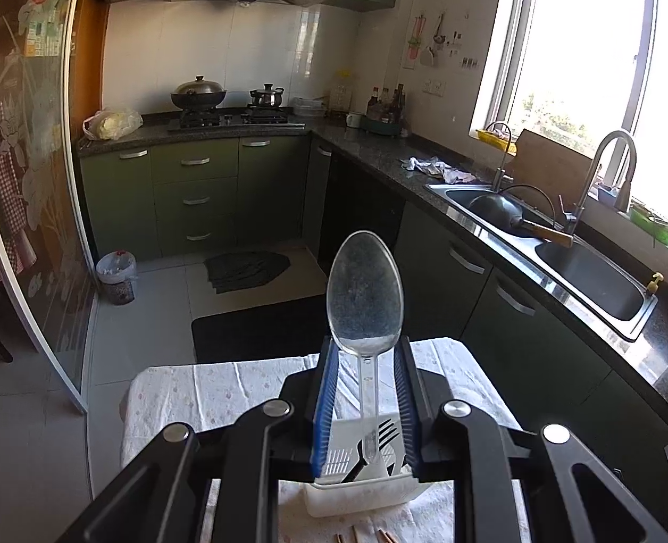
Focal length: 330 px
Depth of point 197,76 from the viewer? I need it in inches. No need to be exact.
61 inches
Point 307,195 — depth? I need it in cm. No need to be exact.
187 centimeters
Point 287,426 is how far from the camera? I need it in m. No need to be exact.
0.08 meters
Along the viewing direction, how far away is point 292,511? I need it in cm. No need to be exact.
31 centimeters
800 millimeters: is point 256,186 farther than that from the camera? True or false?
true
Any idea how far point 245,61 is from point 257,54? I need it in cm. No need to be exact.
9 centimeters
